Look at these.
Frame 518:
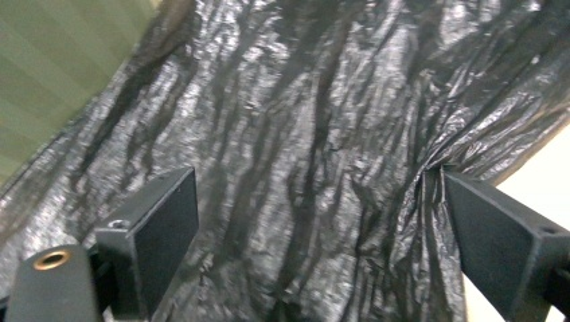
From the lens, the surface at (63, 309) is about 4 cm away.
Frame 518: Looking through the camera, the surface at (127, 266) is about 6 cm away.
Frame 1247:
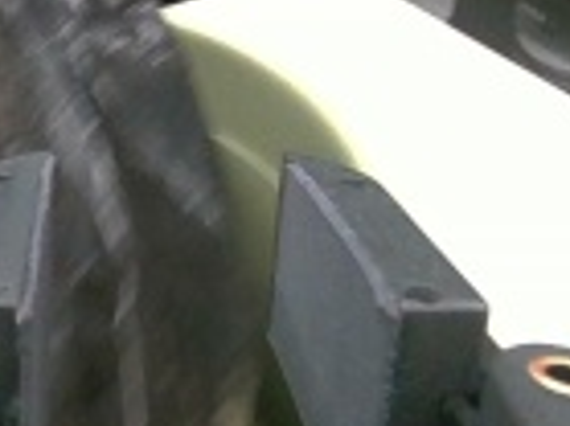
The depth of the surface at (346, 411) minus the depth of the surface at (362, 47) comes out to -55 cm.
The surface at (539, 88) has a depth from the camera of 61 cm.
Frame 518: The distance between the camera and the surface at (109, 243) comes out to 6 cm.
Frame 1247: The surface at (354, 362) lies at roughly 8 cm from the camera.
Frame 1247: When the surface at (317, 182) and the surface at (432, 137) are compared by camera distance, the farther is the surface at (432, 137).
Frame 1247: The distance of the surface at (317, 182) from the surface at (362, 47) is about 55 cm.
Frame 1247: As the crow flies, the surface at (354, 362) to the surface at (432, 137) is 48 cm.
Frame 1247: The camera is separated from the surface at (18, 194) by 9 cm.
